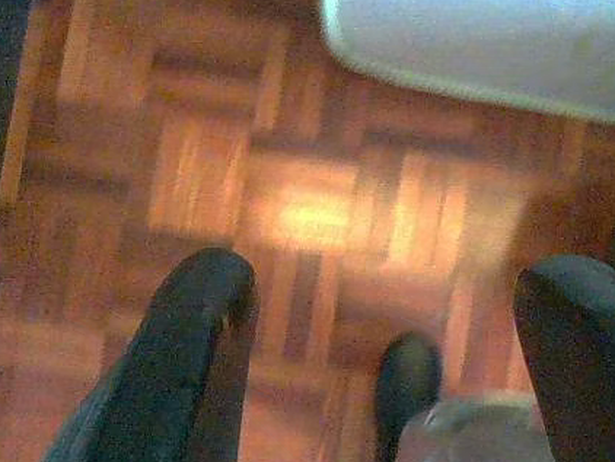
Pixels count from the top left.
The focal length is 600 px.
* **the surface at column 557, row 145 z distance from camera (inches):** 24.9
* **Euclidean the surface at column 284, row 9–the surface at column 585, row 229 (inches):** 16.0
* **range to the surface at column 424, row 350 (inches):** 24.3
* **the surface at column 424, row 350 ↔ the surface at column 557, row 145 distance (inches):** 10.5
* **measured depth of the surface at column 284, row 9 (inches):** 25.8
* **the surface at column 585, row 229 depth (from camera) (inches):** 24.7
